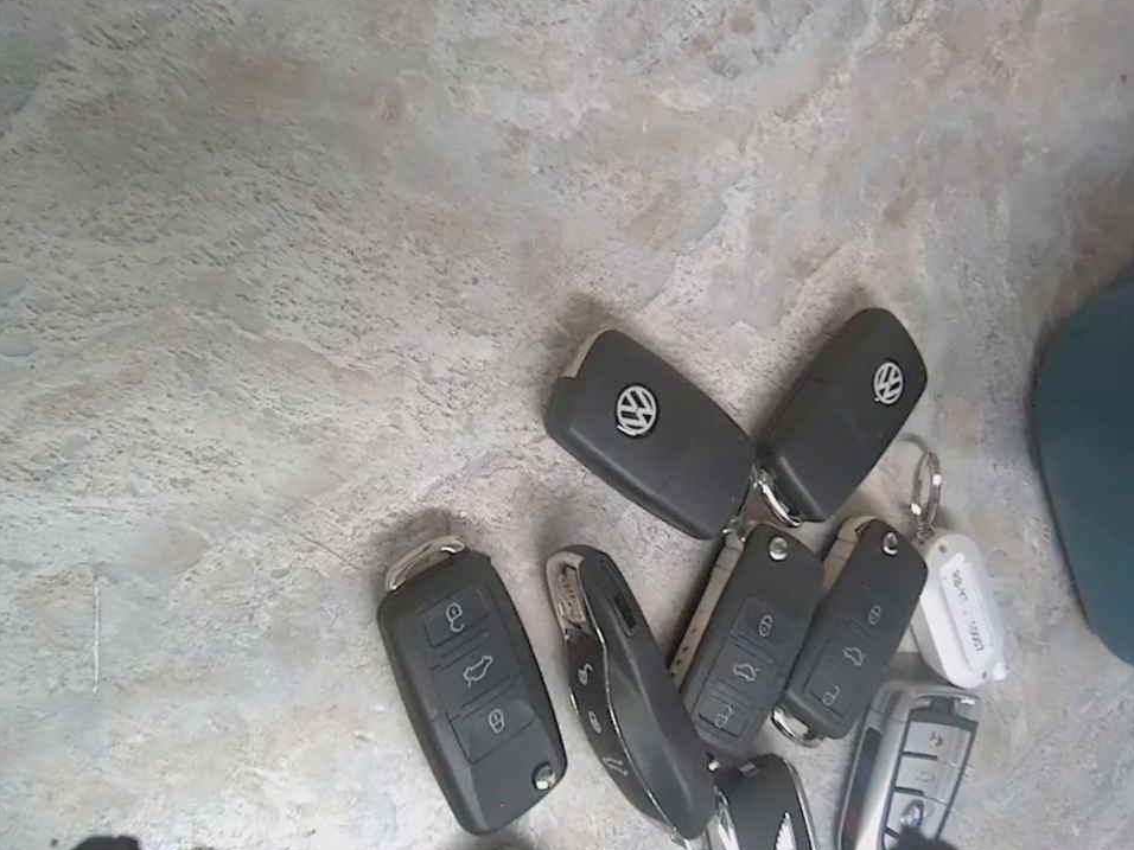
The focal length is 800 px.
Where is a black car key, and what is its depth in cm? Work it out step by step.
Pixel: (465, 664)
Edges: (406, 708), (534, 656)
Size in the image = sqrt((534 - 406)^2 + (708 - 656)^2) = 138 px
Real size: about 3.3 cm
Depth = focal length * real size / size in the image = 800 * 3.3 / 138 = 19.1 cm
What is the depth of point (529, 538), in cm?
21.6
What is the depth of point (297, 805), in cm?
19.3
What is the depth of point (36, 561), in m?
0.168
